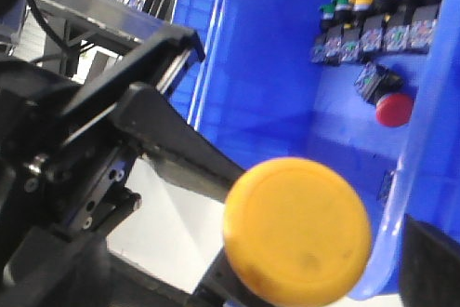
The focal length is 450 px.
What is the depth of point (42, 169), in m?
0.164
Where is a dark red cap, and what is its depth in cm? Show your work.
Location: (395, 106)
Opposite edges: (394, 93), (394, 126)
Size in pixels = 126 - 93 = 33 px
True size ≈ 3.3 cm
Depth = focal length * true size / size in pixels = 450 * 3.3 / 33 = 45.0 cm
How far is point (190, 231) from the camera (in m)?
0.868
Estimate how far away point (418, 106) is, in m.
0.202
